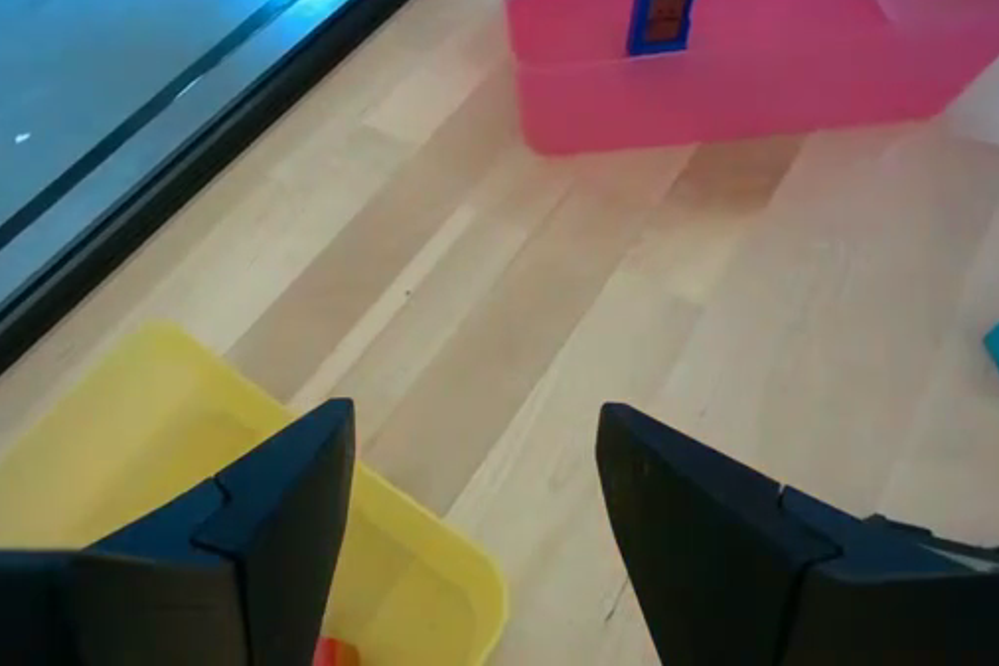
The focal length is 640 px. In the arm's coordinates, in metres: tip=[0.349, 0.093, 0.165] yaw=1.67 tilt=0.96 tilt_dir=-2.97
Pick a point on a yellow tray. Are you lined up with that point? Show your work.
Yellow tray: pixel (164, 416)
Where the gripper would land if lowered straight down: (483, 596)
Error right in the image ≈ -0.145 m
Error up in the image ≈ 0.086 m
Image right, in the arm's axes = (cos(yaw), sin(yaw)) = (cos(1.67), sin(1.67)) = (-0.099, 0.995)
Image up, in the arm's axes = (-sin(yaw), cos(yaw)) = (-0.995, -0.099)
Move = error right × image right + error up × image up = -0.145 × (-0.099, 0.995) + 0.086 × (-0.995, -0.099) = (-0.071, -0.153) m
New position = tip + move = (0.349, 0.093) + (-0.071, -0.153) = (0.278, -0.060) m
Distance to move = √((-0.071)² + (-0.153)²) = 0.169 m
Lined up (within 0.02 m)? 0.169 ≥ 0.02, so no
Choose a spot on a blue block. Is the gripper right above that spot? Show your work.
Blue block: pixel (656, 30)
Where the gripper would land if lowered straight down: (483, 596)
Error right in the image ≈ 0.124 m
Error up in the image ≈ 0.319 m
Image right, in the arm's axes = (cos(yaw), sin(yaw)) = (cos(1.67), sin(1.67)) = (-0.099, 0.995)
Image up, in the arm's axes = (-sin(yaw), cos(yaw)) = (-0.995, -0.099)
Move = error right × image right + error up × image up = 0.124 × (-0.099, 0.995) + 0.319 × (-0.995, -0.099) = (-0.330, 0.092) m
New position = tip + move = (0.349, 0.093) + (-0.330, 0.092) = (0.019, 0.185) m
Distance to move = √((-0.330)² + 0.092²) = 0.343 m
Lined up (within 0.02 m)? 0.343 ≥ 0.02, so no
